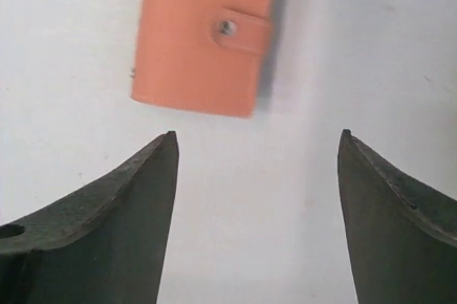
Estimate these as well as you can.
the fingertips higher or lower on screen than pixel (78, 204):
higher
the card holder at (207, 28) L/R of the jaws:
left
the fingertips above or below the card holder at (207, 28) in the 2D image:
below
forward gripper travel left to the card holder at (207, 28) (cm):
10.9
